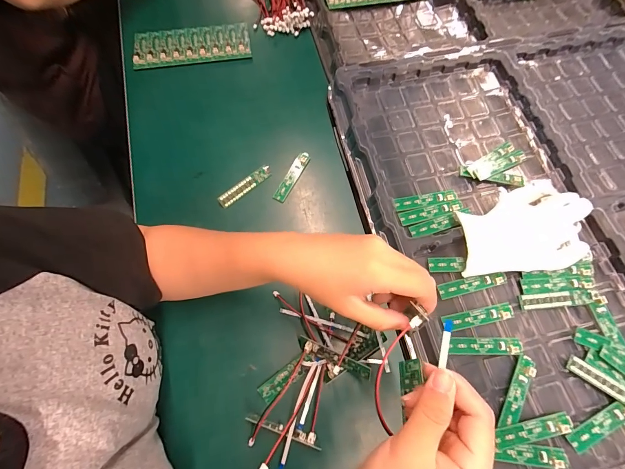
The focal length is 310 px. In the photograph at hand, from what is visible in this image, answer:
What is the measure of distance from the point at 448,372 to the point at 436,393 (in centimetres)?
1.5

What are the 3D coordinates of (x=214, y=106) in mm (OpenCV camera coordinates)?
(-160, -210, 501)

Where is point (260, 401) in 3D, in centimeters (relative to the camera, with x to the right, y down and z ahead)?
(-5.9, 18.9, 34.9)

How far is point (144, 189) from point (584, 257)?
589 millimetres

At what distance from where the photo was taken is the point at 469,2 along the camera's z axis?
54.0 cm

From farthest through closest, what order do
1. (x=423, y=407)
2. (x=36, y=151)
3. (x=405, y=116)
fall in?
1. (x=36, y=151)
2. (x=405, y=116)
3. (x=423, y=407)

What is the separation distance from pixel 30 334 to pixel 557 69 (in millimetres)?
726

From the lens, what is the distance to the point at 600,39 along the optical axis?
48.9 cm

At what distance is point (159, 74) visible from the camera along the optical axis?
20.32 inches

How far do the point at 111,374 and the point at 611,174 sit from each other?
0.63 meters

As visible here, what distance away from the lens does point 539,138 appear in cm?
43.4

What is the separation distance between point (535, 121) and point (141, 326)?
560 millimetres

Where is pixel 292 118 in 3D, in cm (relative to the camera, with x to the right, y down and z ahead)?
(-3.3, -18.7, 49.5)

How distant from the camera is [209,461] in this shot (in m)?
0.32

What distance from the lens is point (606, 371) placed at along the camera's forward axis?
330 millimetres

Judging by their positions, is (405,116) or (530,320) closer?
(530,320)

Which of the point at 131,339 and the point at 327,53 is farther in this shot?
the point at 327,53

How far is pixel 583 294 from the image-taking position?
355 mm

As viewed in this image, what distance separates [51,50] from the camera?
1.928 ft

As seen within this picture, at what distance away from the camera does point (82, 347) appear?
0.23 m

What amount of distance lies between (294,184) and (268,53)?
0.27m

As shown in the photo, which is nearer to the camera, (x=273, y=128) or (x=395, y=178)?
(x=395, y=178)

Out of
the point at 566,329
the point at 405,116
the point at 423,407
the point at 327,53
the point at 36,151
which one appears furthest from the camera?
the point at 36,151
